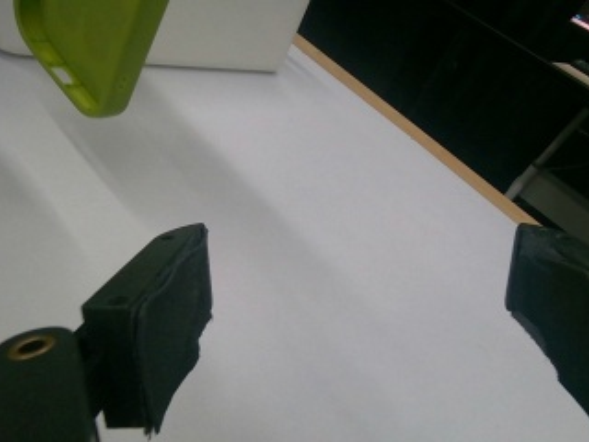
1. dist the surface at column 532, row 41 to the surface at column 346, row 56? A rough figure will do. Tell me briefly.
Estimated: 0.8 m.
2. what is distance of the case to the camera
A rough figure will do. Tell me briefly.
Looks like 0.2 m.
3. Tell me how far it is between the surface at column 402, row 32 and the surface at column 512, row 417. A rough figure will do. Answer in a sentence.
The distance is about 1.5 m.
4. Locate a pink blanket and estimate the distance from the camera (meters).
I don't see a pink blanket.
